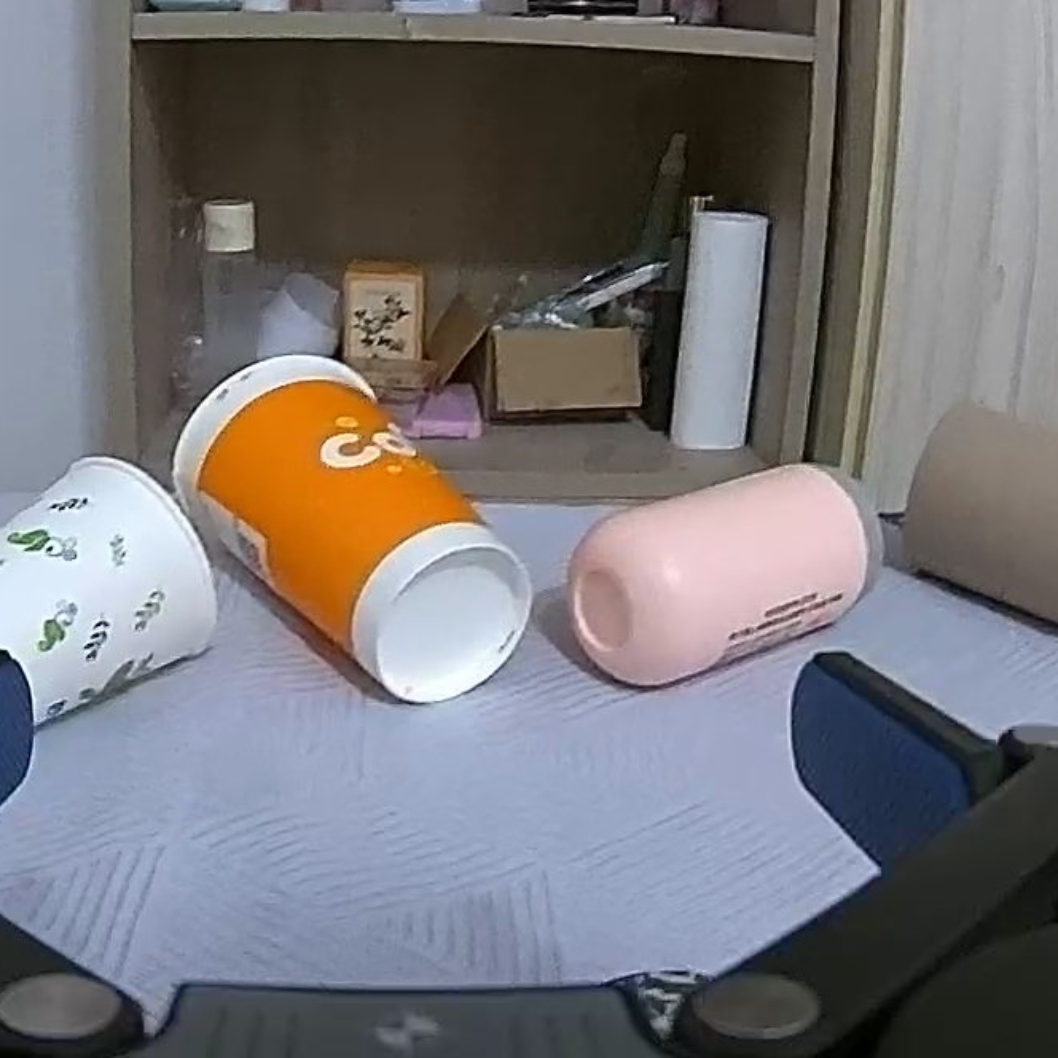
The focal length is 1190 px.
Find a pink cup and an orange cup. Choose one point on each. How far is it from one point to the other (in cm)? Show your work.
Pink cup: at (689, 583), depth ≈ 37.4 cm
Orange cup: at (290, 469), depth ≈ 41.0 cm
Gap across the image ≈ 13.6 cm
Depth gap = 41.0 - 37.4 = 3.6 cm
Straight-line distance = √(gap across the image² + depth gap²) = √(13.6² + 3.6²) = 14.1 cm
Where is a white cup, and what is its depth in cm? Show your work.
Position in the image: (96, 583)
Edge pixels: (3, 528), (128, 683)
Size in the image = √((128 - 3)² + (683 - 528)²) = 199 px
True size ≈ 6.2 cm
Distance = focal length × true size / size in the image = 1190 × 6.2 / 199 = 37.1 cm
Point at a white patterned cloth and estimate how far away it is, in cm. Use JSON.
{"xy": [238, 821], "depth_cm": 30.9}
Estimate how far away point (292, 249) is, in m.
1.05
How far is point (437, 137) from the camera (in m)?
1.03
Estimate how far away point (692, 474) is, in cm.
84.0
